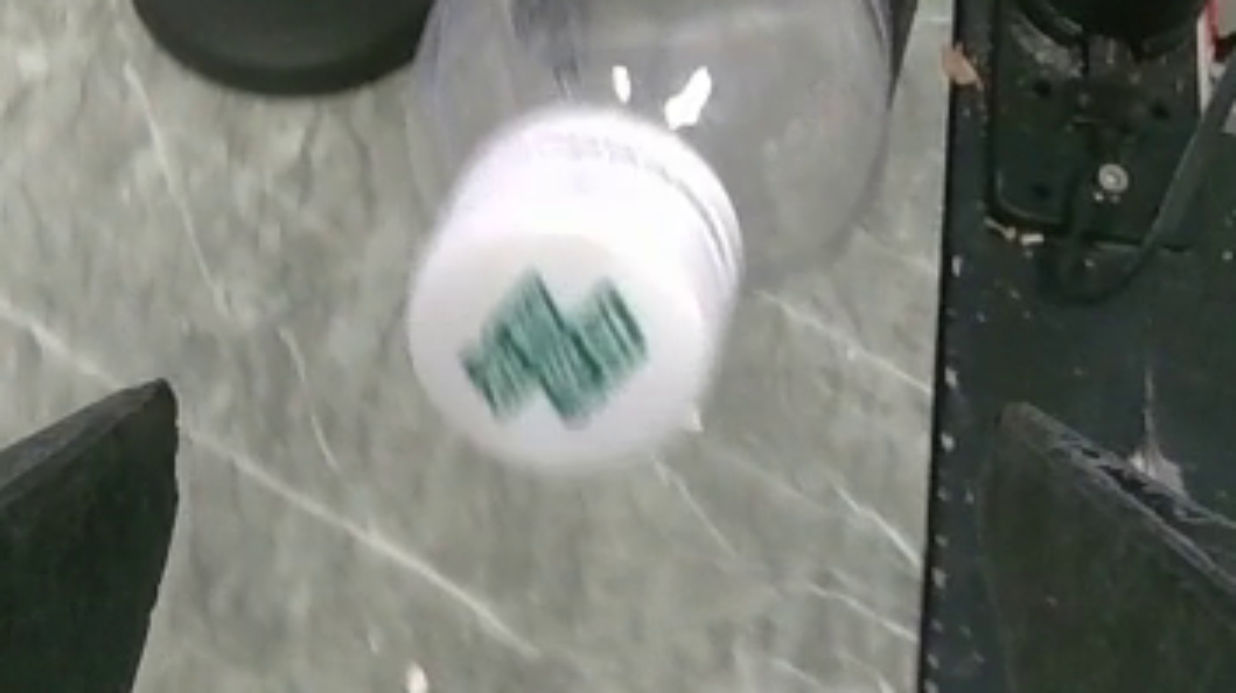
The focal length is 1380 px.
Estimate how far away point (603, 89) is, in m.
0.14
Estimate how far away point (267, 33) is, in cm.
42.5
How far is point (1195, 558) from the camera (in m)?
0.10
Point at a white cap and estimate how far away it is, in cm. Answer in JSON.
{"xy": [579, 264], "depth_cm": 12.0}
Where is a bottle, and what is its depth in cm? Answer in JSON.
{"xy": [656, 54], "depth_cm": 14.6}
